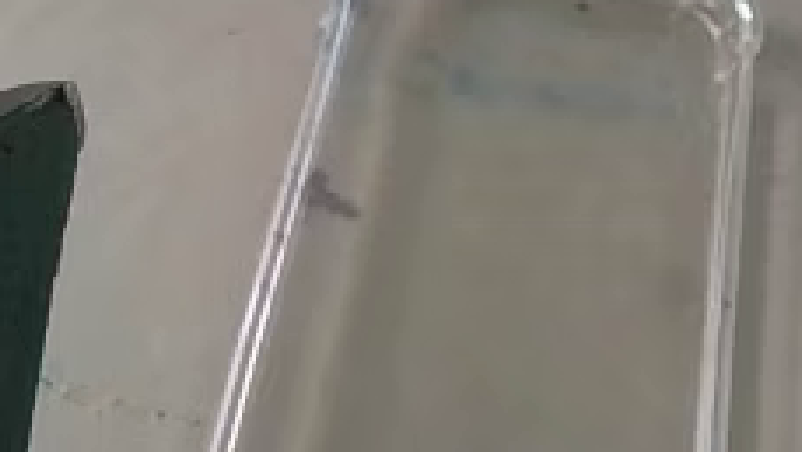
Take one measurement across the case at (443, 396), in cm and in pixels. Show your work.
Real size ≈ 6.3 cm
Opposite edges: (229, 384), (725, 414)
Size in the image = √((725 - 229)² + (414 - 384)²) = 497 px
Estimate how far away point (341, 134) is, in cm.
19.3
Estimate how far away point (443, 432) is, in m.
0.170
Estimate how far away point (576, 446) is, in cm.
17.1
